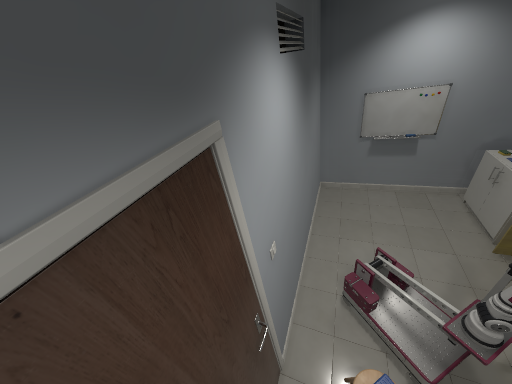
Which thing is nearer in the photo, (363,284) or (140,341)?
(140,341)

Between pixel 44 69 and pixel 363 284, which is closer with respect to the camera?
pixel 44 69

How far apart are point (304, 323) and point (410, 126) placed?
287.9cm

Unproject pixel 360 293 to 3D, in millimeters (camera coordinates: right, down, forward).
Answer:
(890, 864, 1688)

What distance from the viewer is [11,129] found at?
0.234 metres

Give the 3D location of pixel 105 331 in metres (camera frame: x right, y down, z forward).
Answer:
(-0.264, 0.245, 0.348)

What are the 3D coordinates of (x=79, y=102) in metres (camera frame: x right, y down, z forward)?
(-0.260, -0.132, 0.292)

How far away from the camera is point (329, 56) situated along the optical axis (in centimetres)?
265.1

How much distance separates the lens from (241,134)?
75.9 cm

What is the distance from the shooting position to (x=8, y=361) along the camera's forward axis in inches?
9.64

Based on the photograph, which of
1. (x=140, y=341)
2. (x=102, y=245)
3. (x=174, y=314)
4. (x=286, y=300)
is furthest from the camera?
(x=286, y=300)

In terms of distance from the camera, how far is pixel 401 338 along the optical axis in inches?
59.74

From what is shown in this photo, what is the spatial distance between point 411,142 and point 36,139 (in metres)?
3.699

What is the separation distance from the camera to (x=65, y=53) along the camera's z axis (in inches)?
10.80

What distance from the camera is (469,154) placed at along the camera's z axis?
8.886ft

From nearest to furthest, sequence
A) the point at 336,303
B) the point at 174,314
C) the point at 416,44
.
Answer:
the point at 174,314, the point at 336,303, the point at 416,44

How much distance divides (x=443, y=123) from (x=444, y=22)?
3.715ft

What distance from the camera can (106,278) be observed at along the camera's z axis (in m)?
0.344

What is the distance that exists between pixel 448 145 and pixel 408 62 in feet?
4.172

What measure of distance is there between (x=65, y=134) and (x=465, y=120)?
12.434ft

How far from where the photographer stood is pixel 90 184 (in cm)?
31.2

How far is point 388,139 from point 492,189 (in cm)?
125.7
